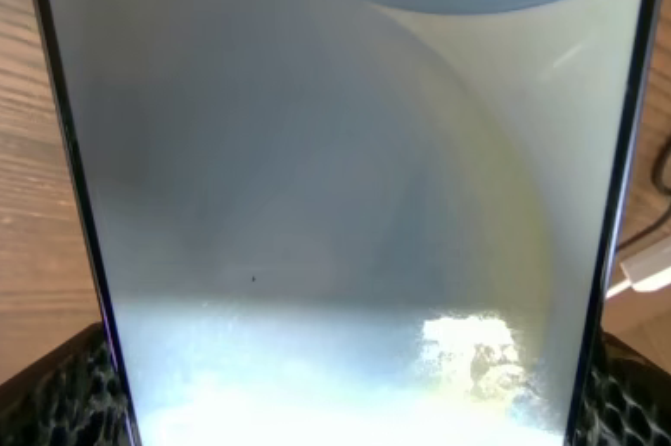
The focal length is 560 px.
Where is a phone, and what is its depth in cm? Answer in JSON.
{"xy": [346, 19], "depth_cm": 6.7}
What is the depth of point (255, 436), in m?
0.090
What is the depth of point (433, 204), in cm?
7.6
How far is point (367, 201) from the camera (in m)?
0.076
